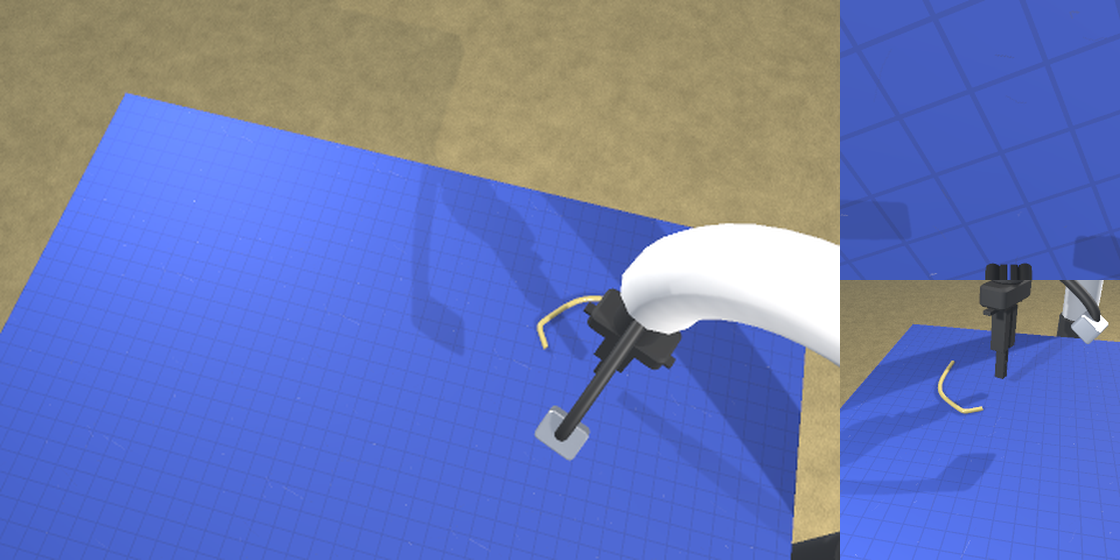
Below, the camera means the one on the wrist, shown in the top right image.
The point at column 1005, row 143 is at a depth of 0.156 meters.
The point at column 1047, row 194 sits 0.167 meters from the camera.
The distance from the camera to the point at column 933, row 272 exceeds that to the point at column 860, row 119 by 0.036 meters.
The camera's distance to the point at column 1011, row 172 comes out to 0.162 meters.
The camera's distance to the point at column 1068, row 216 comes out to 0.172 meters.
